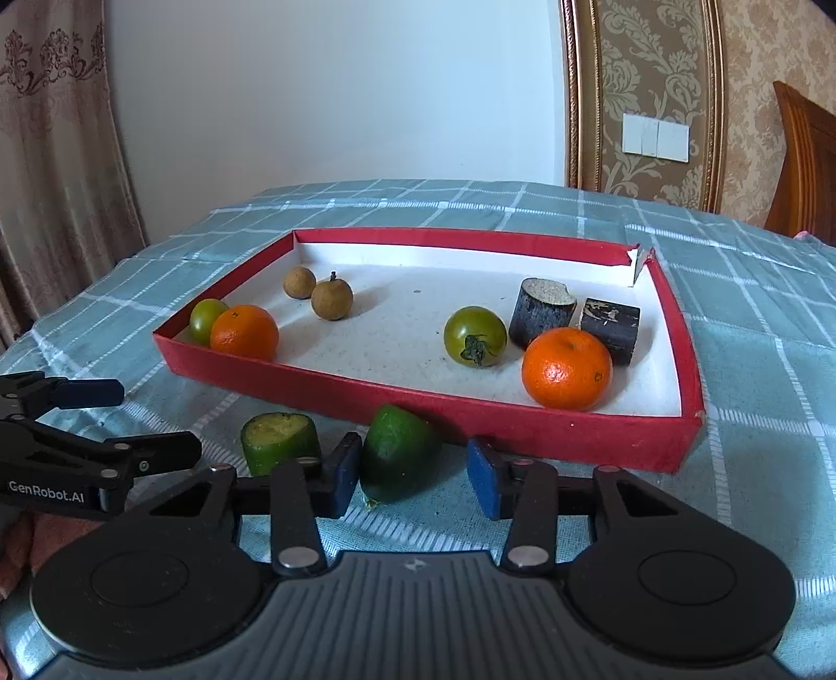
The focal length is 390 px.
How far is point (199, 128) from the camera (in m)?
0.835
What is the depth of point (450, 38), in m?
0.667
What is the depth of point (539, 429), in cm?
15.0
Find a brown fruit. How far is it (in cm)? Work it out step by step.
Location: (332, 298)
Endpoints: (318, 282), (345, 315)
Size in the image = √((345 − 318)² + (315 − 282)²) = 43 px
Real size ≈ 3.0 cm
Distance from the camera = focal length × real size ÷ size in the image = 390 × 3.0 ÷ 43 = 27.2 cm
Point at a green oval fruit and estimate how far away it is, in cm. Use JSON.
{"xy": [207, 310], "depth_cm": 24.4}
